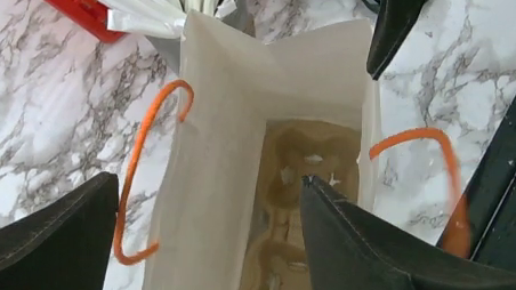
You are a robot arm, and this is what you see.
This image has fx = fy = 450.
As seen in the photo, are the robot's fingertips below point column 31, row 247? no
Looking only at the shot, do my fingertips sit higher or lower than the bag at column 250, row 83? lower
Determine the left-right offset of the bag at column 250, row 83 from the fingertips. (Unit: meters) 0.03 right
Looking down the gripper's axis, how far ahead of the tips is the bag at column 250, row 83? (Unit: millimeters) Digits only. 188
